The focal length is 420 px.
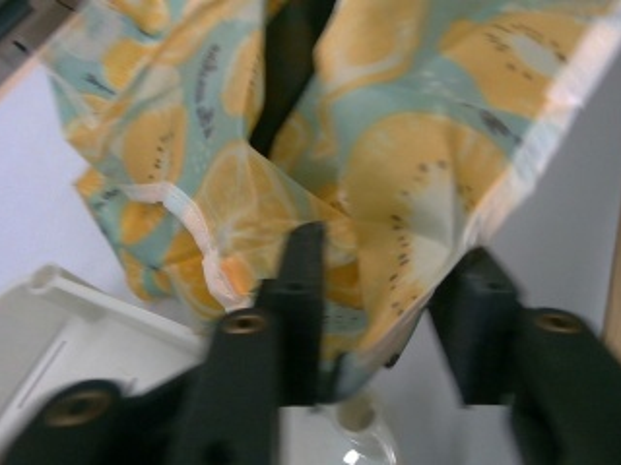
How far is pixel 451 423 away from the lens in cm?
15.1

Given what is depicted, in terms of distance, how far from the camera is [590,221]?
0.563ft

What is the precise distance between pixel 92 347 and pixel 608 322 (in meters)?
0.234

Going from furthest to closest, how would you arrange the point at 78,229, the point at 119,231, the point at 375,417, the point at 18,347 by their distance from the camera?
the point at 78,229, the point at 18,347, the point at 119,231, the point at 375,417

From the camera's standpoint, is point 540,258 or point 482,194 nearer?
point 482,194

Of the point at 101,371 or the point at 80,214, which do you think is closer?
the point at 101,371

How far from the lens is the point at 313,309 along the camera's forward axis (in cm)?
7.6

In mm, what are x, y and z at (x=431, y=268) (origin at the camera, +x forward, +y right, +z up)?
(85, 25, -7)

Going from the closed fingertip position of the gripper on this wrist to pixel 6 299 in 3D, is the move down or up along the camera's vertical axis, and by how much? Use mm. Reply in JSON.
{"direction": "down", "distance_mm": 24}

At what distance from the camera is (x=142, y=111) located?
6.62 inches

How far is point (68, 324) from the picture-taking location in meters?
0.231

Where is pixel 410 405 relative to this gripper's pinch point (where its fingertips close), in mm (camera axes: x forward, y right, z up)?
(46, 22, -59)

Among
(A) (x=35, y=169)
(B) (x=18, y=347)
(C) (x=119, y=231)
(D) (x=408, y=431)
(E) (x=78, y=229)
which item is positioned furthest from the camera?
(A) (x=35, y=169)

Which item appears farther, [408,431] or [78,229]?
[78,229]

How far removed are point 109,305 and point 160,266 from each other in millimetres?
26

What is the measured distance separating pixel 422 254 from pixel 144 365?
16.5 cm

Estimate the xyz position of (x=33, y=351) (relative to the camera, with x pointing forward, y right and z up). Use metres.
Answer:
(0.223, -0.142, -0.061)

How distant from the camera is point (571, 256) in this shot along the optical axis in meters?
0.167

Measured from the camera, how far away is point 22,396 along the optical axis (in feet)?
0.710

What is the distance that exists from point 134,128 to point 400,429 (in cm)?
15.4

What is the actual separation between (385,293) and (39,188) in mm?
311

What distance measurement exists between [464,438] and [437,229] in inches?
3.92

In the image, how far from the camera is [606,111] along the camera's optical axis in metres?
0.197

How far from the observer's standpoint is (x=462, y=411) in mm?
151

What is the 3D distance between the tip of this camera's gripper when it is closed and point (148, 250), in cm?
11.5

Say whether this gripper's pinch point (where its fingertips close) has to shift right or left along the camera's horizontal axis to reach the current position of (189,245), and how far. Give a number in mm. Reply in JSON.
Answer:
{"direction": "left", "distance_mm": 65}

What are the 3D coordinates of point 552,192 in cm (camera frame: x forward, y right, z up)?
(18.4, 11.0, 1.8)
